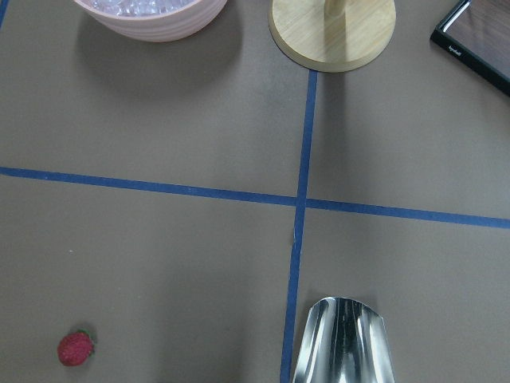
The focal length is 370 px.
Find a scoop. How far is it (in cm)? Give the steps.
Pixel: (343, 342)
Opposite edges: (302, 339), (386, 339)
Span in pixels = 386 − 302 = 84 px
True span ≈ 8.4 cm
Distance = focal length × true span / span in pixels = 370 × 8.4 / 84 = 37.0 cm
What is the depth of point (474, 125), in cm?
42.0
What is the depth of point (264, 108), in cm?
43.2
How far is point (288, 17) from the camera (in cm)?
44.4
